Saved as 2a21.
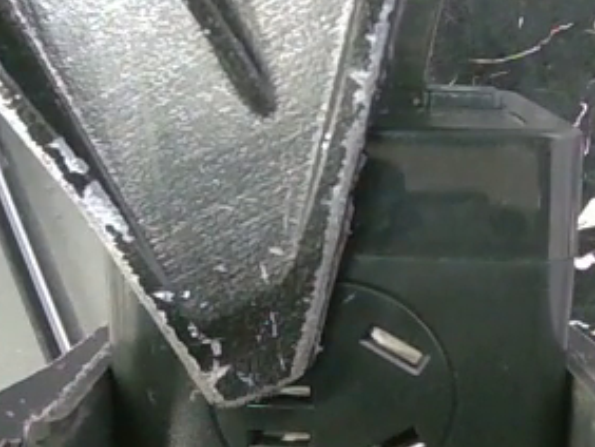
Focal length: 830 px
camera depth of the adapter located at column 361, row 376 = 10.2 centimetres
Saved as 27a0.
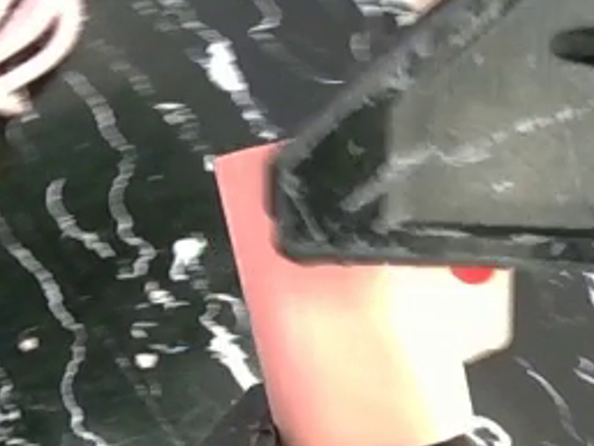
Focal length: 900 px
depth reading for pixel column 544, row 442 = 45.4 centimetres
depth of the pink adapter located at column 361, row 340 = 11.1 centimetres
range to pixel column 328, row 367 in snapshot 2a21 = 10.2 centimetres
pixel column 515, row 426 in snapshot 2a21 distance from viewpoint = 10.2 centimetres
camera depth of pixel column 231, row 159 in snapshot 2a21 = 9.0 centimetres
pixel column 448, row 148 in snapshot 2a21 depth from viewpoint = 9.6 centimetres
